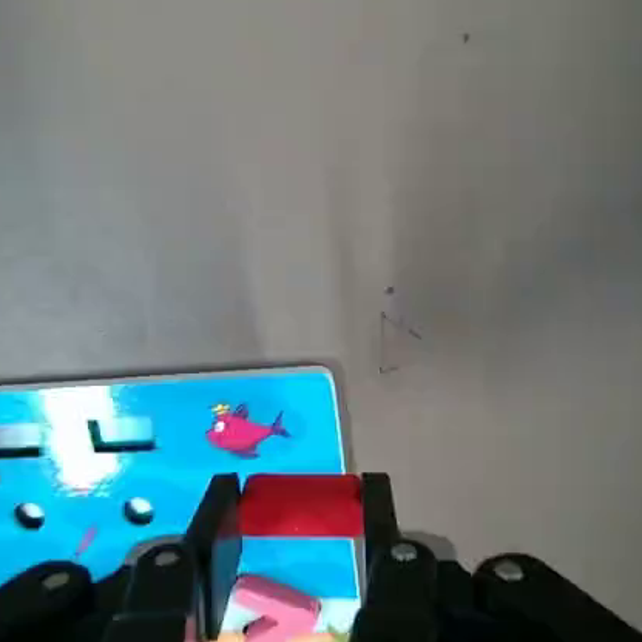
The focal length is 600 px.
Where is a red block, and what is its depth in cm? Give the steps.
Position in the image: (278, 503)
Endpoints: (300, 535), (301, 475)
Apparent span = sqrt((301 - 300)^2 + (535 - 475)^2) = 60 px
Real span ≈ 1.5 cm
Depth = focal length * real span / apparent span = 600 * 1.5 / 60 = 15.0 cm
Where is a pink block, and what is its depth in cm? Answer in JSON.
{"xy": [289, 611], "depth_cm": 23.2}
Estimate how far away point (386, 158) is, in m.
0.194
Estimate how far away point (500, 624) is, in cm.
9.6
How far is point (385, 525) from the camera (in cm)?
12.0
